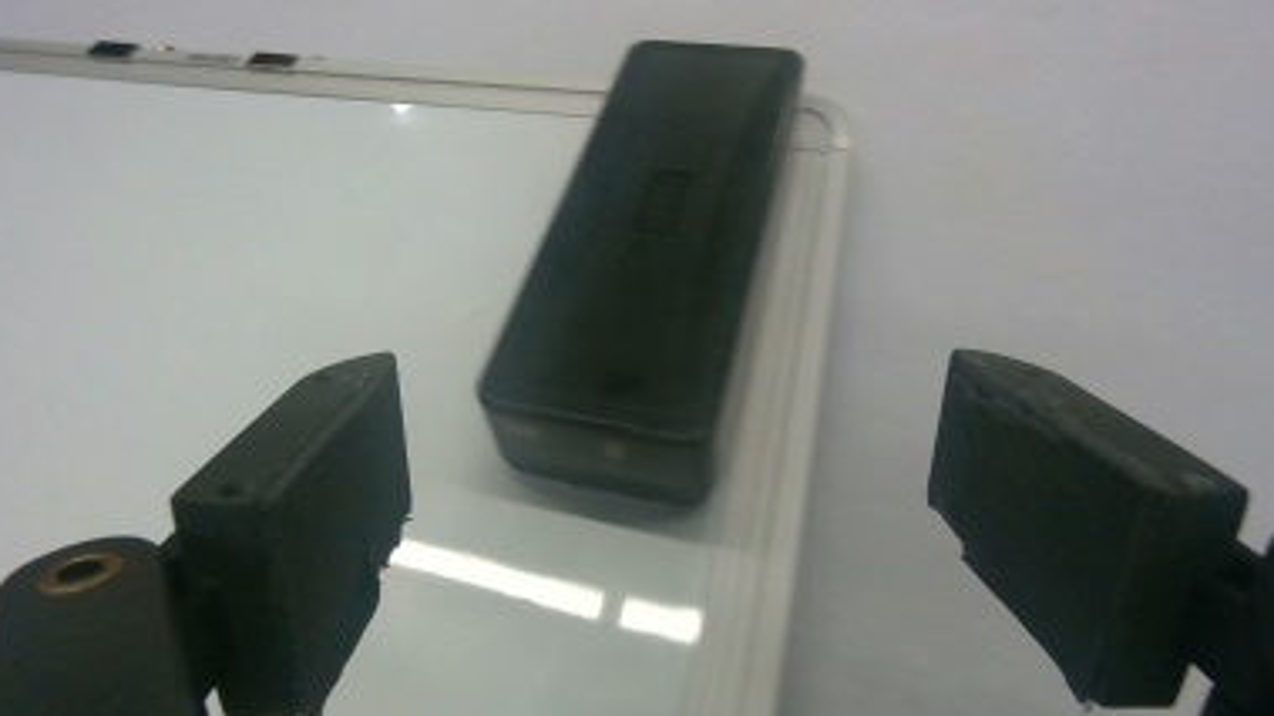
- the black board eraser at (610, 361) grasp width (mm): 48
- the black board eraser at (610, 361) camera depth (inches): 6.0
